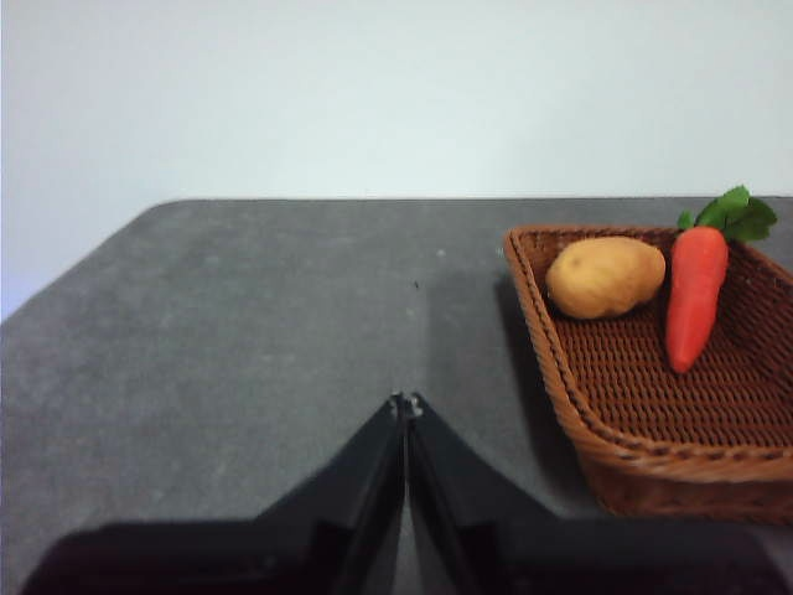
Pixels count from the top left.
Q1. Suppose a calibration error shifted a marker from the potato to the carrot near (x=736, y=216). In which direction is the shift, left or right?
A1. right

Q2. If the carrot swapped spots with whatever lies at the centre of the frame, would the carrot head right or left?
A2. left

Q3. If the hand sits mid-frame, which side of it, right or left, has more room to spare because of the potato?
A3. left

